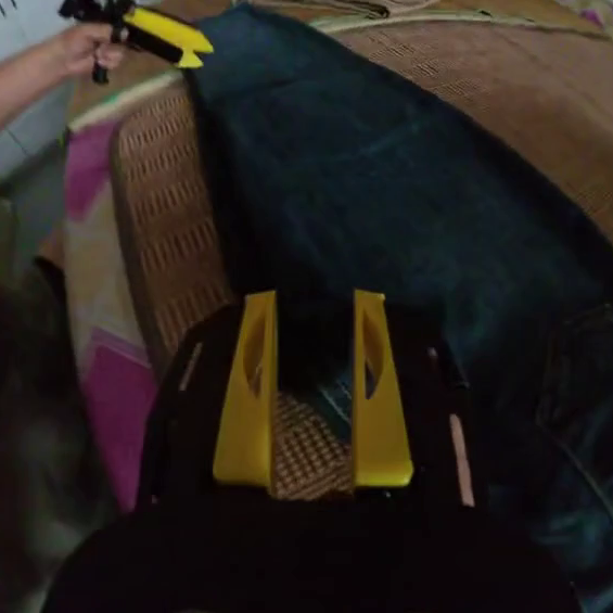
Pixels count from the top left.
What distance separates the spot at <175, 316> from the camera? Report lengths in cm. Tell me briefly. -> The spot at <175, 316> has a depth from the camera of 25.0 cm.
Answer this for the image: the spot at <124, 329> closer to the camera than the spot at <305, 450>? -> no
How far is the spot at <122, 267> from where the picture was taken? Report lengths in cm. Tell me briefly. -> The estimated depth of the spot at <122, 267> from the camera is 27.9 cm.
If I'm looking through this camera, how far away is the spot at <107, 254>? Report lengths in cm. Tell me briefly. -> The estimated depth of the spot at <107, 254> from the camera is 29.0 cm.
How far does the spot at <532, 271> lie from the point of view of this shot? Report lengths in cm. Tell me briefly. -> The z-distance from the camera to the spot at <532, 271> is 21.3 cm.
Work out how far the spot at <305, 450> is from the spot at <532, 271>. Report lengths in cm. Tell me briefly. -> Going straight from the spot at <305, 450> to the spot at <532, 271> covers 22.8 cm.
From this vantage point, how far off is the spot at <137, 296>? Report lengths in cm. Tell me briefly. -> Relative to the camera, the spot at <137, 296> sits at a depth of 26.3 cm.
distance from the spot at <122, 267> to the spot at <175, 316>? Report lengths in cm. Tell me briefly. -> Measured in 3D, the distance from the spot at <122, 267> to the spot at <175, 316> is 9.3 cm.
